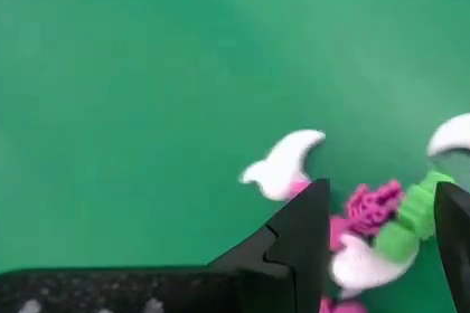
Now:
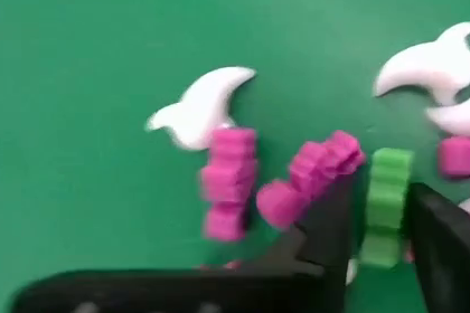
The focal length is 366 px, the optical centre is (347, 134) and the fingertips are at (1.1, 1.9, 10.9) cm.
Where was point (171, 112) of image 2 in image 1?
[260, 168]
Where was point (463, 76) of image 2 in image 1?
out of view
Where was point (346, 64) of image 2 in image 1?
[403, 129]
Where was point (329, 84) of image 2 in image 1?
[389, 146]
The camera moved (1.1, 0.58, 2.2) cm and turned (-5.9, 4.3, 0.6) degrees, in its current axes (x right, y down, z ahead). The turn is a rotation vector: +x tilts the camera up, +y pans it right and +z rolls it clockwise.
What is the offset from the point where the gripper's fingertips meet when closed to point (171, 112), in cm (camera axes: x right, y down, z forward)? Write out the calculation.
Match in image 1: (260, 168)
Lens distortion: small
Corrected for the turn = (260, 168) rotated by (5.9, -4.3, -0.6) degrees = (231, 132)
Parallax in x = 231 - 171 = 60 px
Pixels from centre = 231 - 347 = -116 px
Depth = (focal length * move right - pixels from centre * move ahead) / parallax = (366 * 1.1 - (-116) * 2.2) / 60 = (402.6 - (-255.2)) / 60 = 657.8 / 60 = 11.0 cm
Right of the camera = (x - centre x) * depth / focal length = (171 - 347) * 11.0 / 366 = -5.3 cm
Down from the camera = (y - centre y) * depth / focal length = (112 - 134) * 11.0 / 366 = -0.7 cm
From the fingertips = (right, down, depth) - fingertips = (-5.3, -0.7, 11.0) - (1.1, 1.9, 10.9) = (-6.4, -2.6, 0.1) cm
If I closed now, would that point be between the fingertips? no
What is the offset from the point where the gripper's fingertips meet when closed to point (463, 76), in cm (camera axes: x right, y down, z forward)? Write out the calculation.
Match in image 1: out of view, so can't triangulate
Estimated depth: about 10.4 cm
Right of the camera = (x - centre x) * depth / focal length = (463 - 347) * 10.4 / 366 = 3.3 cm
Down from the camera = (y - centre y) * depth / focal length = (76 - 134) * 10.4 / 366 = -1.6 cm
From the fingertips = (right, down, depth) - fingertips = (3.3, -1.6, 10.4) - (1.1, 1.9, 10.9) = (2.2, -3.5, -0.5) cm
If I closed now, would that point be between the fingertips? no
